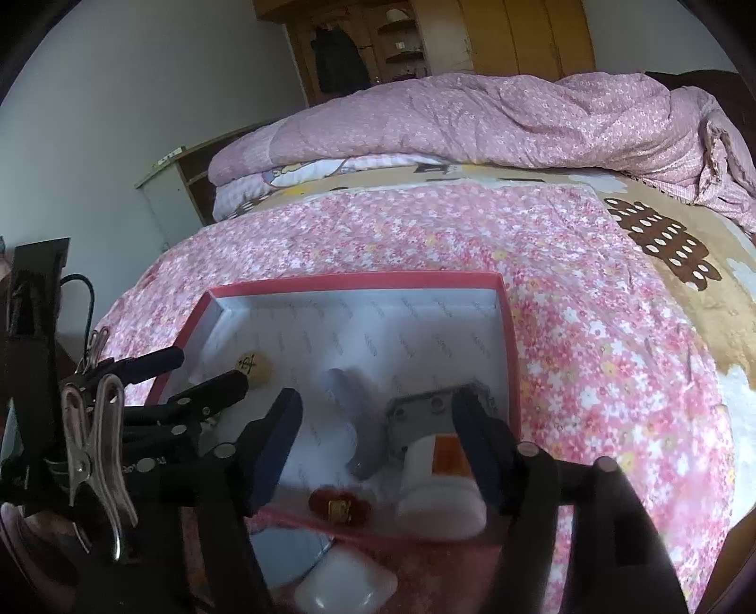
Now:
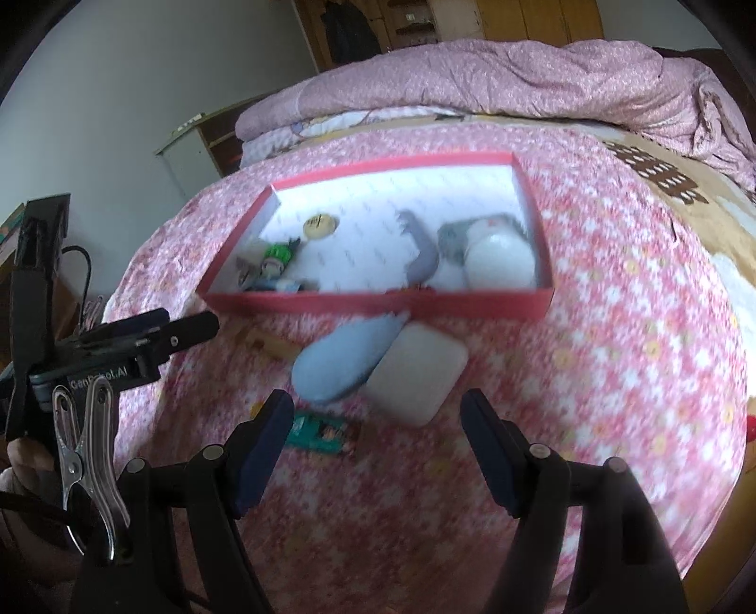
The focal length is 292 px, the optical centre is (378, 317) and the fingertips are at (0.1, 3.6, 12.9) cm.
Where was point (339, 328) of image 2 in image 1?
[266, 533]
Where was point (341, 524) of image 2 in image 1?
out of view
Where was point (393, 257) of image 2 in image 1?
[329, 438]
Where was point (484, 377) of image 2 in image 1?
[416, 596]
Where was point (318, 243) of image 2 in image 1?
[251, 394]
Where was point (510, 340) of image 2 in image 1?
[450, 563]
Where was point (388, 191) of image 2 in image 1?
[336, 318]
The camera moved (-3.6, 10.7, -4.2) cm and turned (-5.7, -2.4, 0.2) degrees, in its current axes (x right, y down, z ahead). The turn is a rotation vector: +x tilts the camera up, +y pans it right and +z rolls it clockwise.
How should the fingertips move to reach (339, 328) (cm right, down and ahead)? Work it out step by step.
In image 1: (266, 533)
Lens distortion: too large to triangulate
Estimated depth ≈ 19.0 cm
Right of the camera = (x - centre x) · depth / focal length = (339 - 378) · 19.0 / 292 = -2.5 cm
Down from the camera = (y - centre y) · depth / focal length = (328 - 317) · 19.0 / 292 = 0.7 cm
Offset = (right, down, depth) - fingertips = (-2.5, 0.7, 19.0) - (0.1, 3.6, 12.9) = (-2.6, -2.9, 6.1) cm
Is that point where the fingertips would close? no
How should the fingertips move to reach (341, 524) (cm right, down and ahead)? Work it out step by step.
In image 1: out of view, so can't triangulate
Estimated depth ≈ 13.5 cm
Right of the camera ≈ -2.1 cm
Down from the camera ≈ 11.9 cm
Offset = (right, down, depth) - fingertips = (-2.1, 11.9, 13.5) - (0.1, 3.6, 12.9) = (-2.2, 8.3, 0.6) cm
Is that point where the fingertips would close? no
